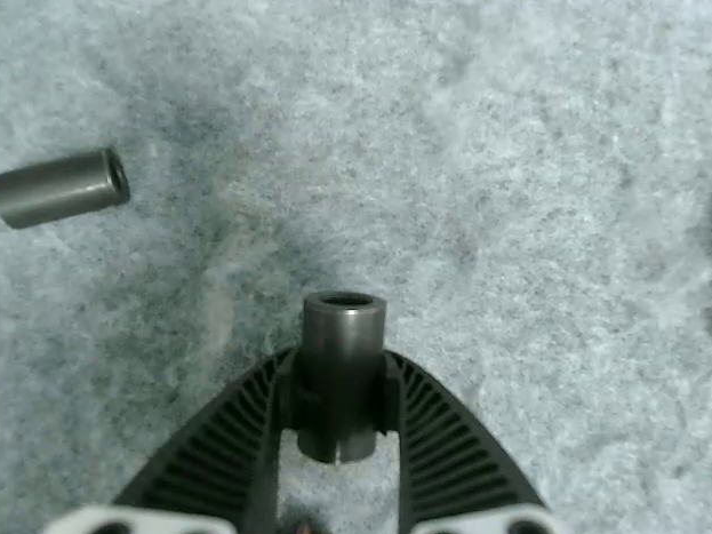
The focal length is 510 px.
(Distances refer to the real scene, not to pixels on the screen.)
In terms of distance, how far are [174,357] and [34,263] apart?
53 mm

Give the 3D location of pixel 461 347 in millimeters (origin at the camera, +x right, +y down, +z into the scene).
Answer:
(32, 24, 155)

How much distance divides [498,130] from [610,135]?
40 mm

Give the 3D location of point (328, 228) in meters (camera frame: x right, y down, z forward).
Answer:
(-0.009, -0.012, 0.165)

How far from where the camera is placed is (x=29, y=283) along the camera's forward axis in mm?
157

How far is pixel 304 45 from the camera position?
0.616ft

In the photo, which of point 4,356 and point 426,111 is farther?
point 426,111

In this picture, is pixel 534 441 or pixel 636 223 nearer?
pixel 534 441

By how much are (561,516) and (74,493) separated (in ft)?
0.43

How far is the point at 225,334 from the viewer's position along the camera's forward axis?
0.503 feet

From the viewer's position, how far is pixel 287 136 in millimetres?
175

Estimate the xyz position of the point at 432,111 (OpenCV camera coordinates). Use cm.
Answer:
(2.7, -5.5, 18.1)

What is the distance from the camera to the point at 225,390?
0.11m

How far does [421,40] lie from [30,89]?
0.14 metres

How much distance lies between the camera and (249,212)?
6.54 inches

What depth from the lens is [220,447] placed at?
0.09 m

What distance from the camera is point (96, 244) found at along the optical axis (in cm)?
16.2

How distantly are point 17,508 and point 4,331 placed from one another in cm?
4.9

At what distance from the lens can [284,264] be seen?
16.1cm

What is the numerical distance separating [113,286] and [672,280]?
0.18m
